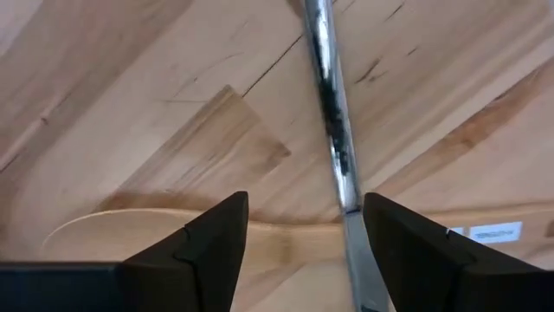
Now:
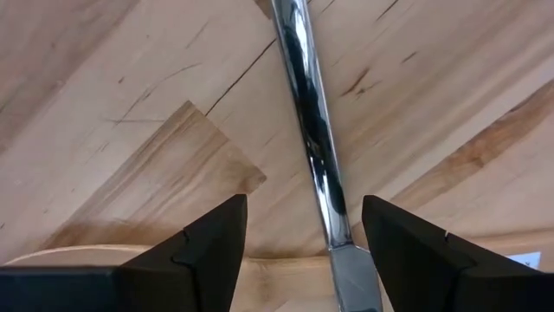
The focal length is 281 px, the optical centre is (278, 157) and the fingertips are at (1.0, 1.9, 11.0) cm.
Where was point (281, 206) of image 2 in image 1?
[302, 178]
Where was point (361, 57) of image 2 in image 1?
[373, 50]
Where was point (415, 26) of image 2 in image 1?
[417, 25]
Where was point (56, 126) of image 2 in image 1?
[116, 106]
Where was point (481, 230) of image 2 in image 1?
[473, 203]
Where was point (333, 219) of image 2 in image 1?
[346, 191]
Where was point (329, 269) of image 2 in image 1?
[342, 234]
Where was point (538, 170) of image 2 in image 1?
[520, 151]
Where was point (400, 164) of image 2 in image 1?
[402, 143]
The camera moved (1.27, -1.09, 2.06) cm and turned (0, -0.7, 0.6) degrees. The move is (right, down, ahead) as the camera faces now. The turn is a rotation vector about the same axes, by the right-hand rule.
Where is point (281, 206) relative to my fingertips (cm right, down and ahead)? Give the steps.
Match in image 1: (302, 178)
Lens distortion: small
With the camera's turn undone = (302, 178) rotated by (0, 0.7, -0.6) degrees = (306, 178)
Disparity in y = 178 − 206 = -28 px
Pixels from centre = 178 − 157 = 21 px
Depth = (focal length × move down − pixels from centre × move ahead) ÷ disparity = (281 × (-1.09) − 21 × 2.06) ÷ (-28) = (-306.29 − 43.26) ÷ (-28) = -349.55 ÷ (-28) = 12.5 cm
Right of the camera = (x − centre x) × depth ÷ focal length = (281 − 278) × 12.5 ÷ 281 = 0.1 cm
Down from the camera = (y − centre y) × depth ÷ focal length = (206 − 157) × 12.5 ÷ 281 = 2.2 cm
Offset = (right, down, depth) − fingertips = (0.1, 2.2, 12.5) − (1.0, 1.9, 11.0) = (-0.9, 0.3, 1.5) cm
Is that point where the fingertips would close? maybe
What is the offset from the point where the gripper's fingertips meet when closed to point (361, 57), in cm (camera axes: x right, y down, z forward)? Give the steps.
Match in image 1: (373, 50)
Lens distortion: small
With the camera's turn undone = (373, 50) rotated by (0, 0.7, -0.6) degrees = (376, 49)
Disparity in x = 376 − 361 = 15 px
Pixels from centre = 376 − 278 = 98 px
Depth = (focal length × move right − pixels from centre × move ahead) ÷ disparity = (281 × 1.27 − 98 × 2.06) ÷ 15 = (356.87 − 201.88) ÷ 15 = 154.99 ÷ 15 = 10.3 cm
Right of the camera = (x − centre x) × depth ÷ focal length = (361 − 278) × 10.3 ÷ 281 = 3.0 cm
Down from the camera = (y − centre y) × depth ÷ focal length = (57 − 157) × 10.3 ÷ 281 = -3.7 cm
Offset = (right, down, depth) − fingertips = (3.0, -3.7, 10.3) − (1.0, 1.9, 11.0) = (2.0, -5.6, -0.7) cm
Is that point where the fingertips would close? no
